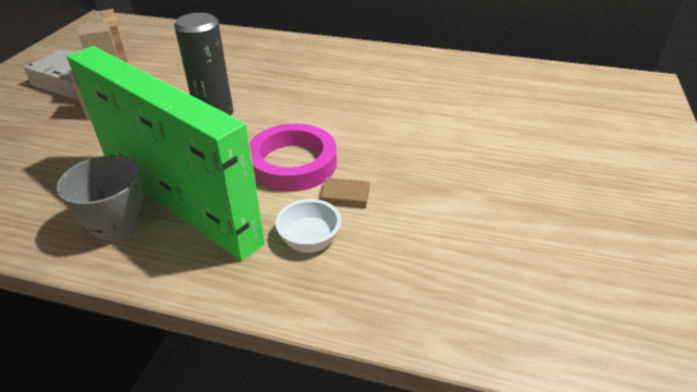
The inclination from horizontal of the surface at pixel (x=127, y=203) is 82°.
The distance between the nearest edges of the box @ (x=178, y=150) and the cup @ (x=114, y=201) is 1.1 centimetres.
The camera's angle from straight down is 50°.
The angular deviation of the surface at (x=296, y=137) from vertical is 0°.
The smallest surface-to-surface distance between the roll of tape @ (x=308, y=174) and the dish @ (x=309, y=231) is 4.1 centimetres.
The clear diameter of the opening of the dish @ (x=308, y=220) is 5.8 centimetres.
